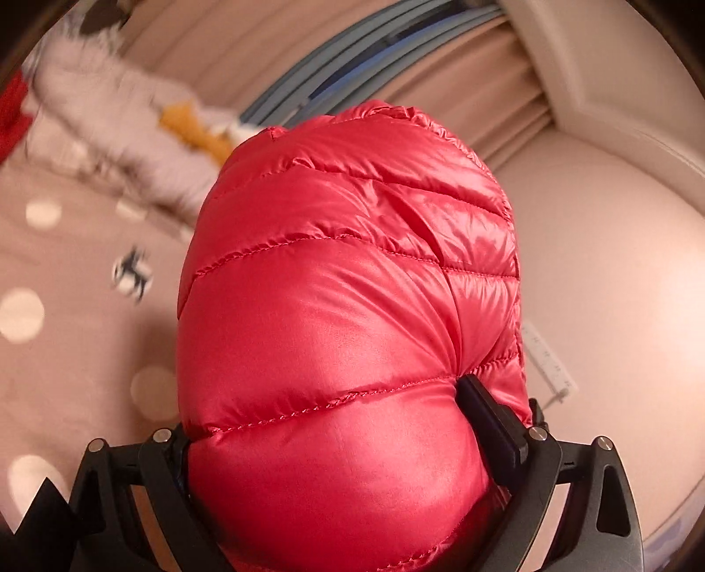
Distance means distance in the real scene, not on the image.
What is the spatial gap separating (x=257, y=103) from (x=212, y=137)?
622 millimetres

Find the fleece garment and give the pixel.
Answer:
[132, 132]

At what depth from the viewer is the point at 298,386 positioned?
6.6cm

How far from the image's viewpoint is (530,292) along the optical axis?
107.0 cm

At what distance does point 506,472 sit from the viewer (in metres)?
0.06

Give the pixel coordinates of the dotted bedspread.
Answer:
[71,352]

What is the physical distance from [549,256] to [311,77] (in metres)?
1.40

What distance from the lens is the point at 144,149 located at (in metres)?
0.36

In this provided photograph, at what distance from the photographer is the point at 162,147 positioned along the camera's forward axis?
42.1 cm

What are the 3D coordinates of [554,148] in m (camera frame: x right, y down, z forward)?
(1.311, -1.001, 1.185)

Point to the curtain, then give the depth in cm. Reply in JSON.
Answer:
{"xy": [476, 88], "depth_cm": 107.3}

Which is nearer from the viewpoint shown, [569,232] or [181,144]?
[181,144]

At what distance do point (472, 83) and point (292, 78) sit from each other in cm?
98.8

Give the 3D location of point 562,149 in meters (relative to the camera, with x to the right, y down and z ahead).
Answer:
(1.348, -0.985, 1.143)

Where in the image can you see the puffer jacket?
(353, 335)

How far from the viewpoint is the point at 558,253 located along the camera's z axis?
3.371 ft

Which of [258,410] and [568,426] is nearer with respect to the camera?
[258,410]

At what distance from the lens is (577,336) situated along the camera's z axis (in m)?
0.85

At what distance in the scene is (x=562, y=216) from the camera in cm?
106.1

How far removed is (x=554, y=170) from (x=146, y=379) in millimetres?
1929
